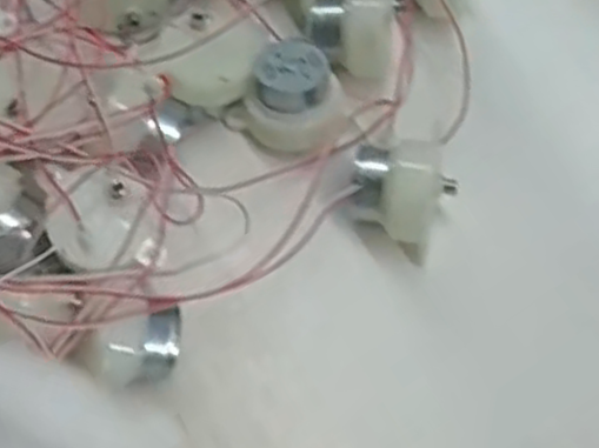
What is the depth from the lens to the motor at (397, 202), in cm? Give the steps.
Edges: (414, 141), (415, 263)
Real size across the view ≈ 3.9 cm
Apparent size = √((415 − 414)² + (263 − 141)²) = 122 px
Focal length ≈ 870 px
Distance = focal length × real size / apparent size = 870 × 3.9 / 122 = 27.8 cm
